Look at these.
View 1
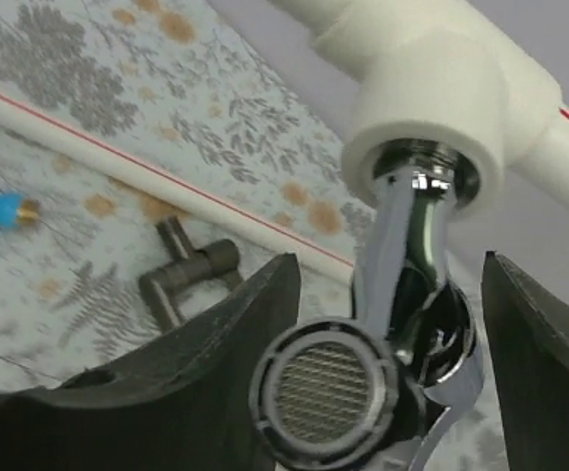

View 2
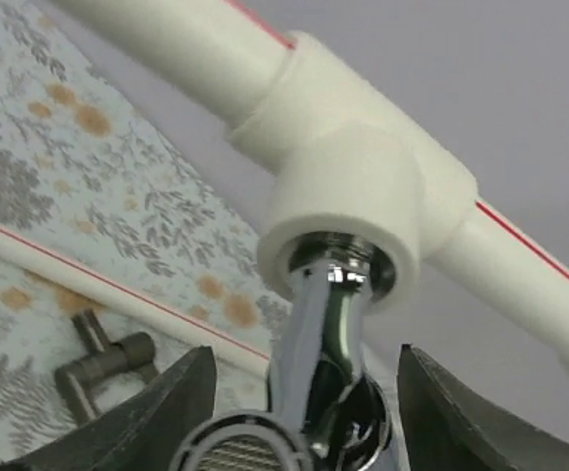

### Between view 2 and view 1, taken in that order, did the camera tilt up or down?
down

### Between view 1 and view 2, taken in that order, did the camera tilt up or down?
up

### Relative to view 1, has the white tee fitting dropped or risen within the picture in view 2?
dropped

